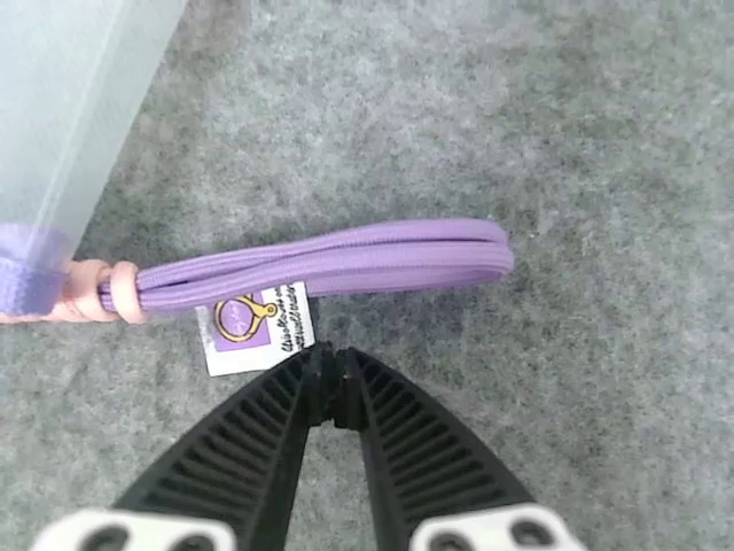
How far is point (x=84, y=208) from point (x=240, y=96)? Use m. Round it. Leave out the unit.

0.05

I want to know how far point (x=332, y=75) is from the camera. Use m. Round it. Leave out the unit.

0.15

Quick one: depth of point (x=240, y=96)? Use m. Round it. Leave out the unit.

0.14

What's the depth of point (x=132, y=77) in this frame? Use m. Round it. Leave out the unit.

0.12

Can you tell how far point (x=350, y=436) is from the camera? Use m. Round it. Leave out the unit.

0.13

